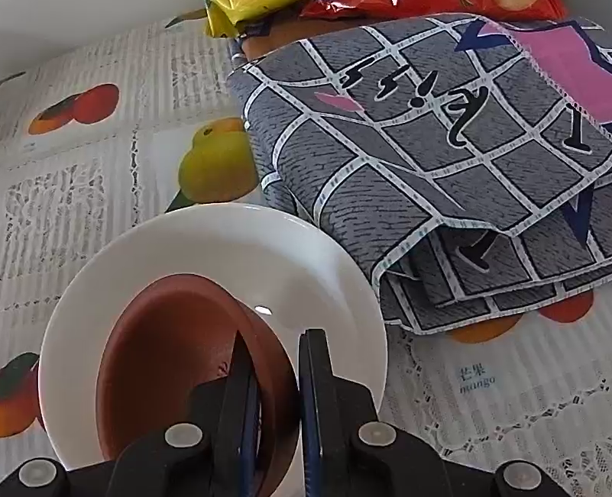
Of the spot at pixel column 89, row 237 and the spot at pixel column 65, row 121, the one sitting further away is the spot at pixel column 65, row 121.
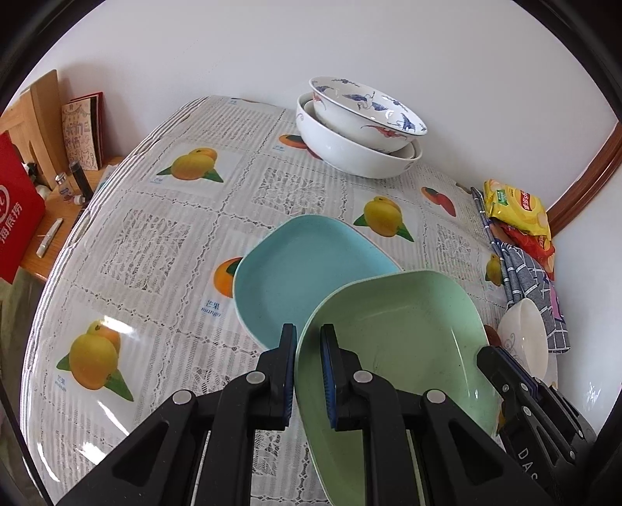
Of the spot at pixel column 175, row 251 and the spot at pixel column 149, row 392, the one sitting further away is the spot at pixel column 175, row 251.
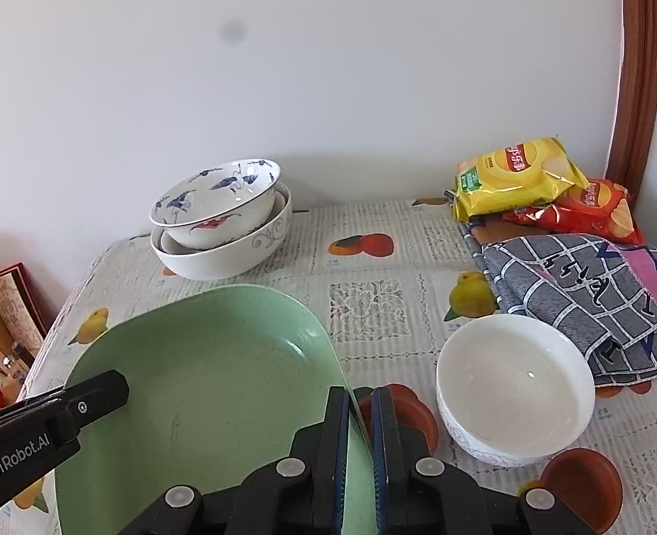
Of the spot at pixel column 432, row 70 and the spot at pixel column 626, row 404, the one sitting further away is the spot at pixel column 432, row 70.
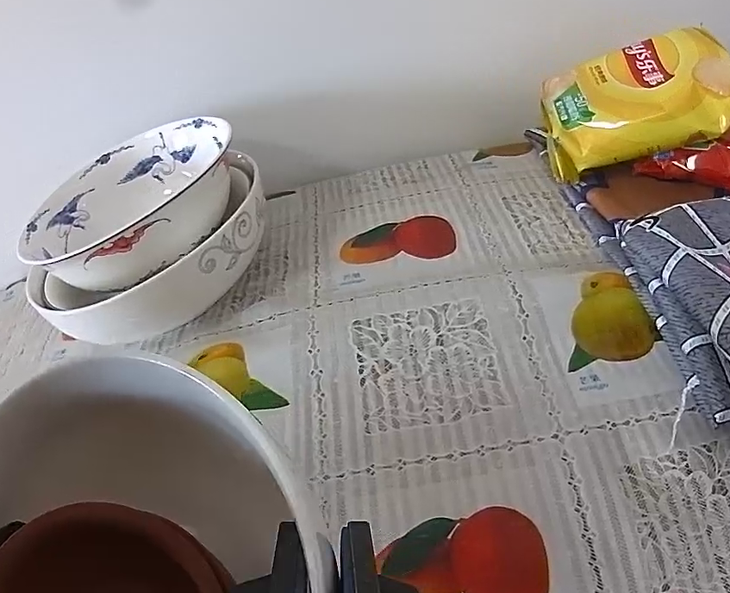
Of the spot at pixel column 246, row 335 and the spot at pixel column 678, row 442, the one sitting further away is the spot at pixel column 246, row 335.
